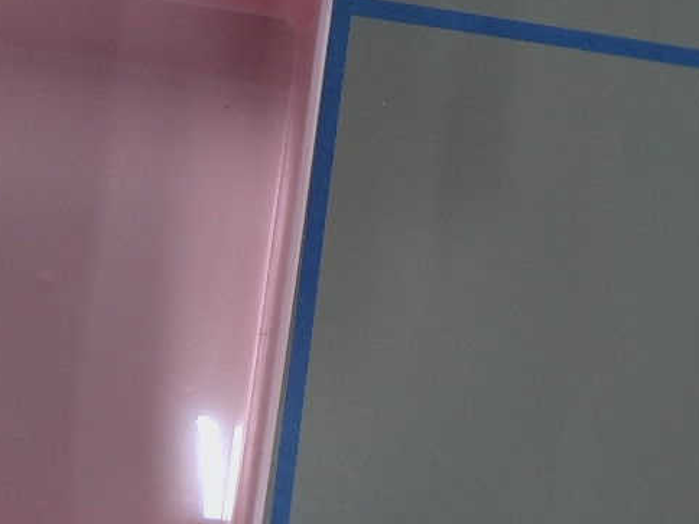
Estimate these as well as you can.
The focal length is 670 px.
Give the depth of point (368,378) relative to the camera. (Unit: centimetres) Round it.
approximately 36 cm
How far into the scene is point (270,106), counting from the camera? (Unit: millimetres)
approximately 348 mm
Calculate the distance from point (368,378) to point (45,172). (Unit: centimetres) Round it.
approximately 20 cm
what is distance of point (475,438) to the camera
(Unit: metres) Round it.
approximately 0.37 m
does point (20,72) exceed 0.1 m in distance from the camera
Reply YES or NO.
YES
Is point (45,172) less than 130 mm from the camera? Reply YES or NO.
NO
